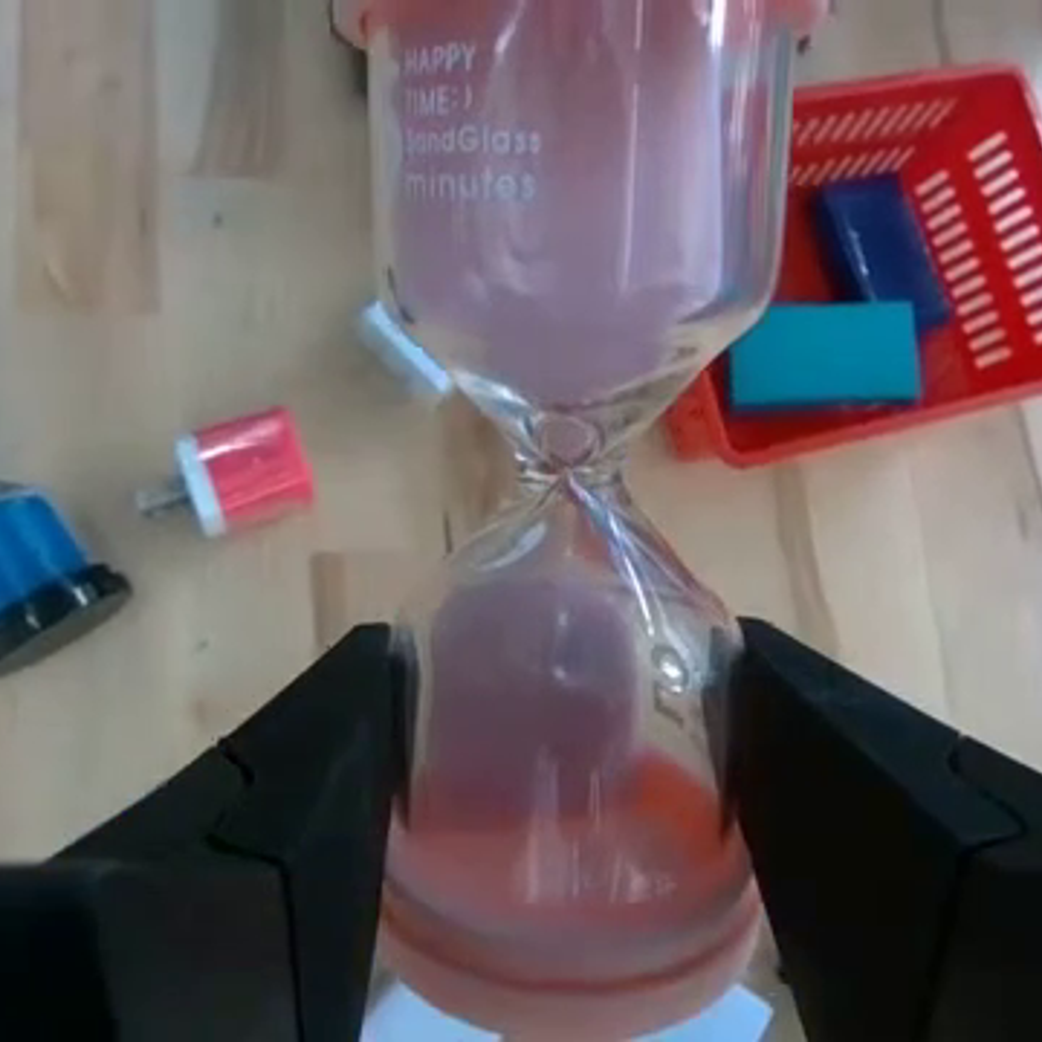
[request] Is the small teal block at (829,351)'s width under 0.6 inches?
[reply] No.
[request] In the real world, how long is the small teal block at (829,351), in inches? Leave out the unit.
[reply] 2.5
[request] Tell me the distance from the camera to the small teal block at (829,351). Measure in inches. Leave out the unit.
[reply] 12.6
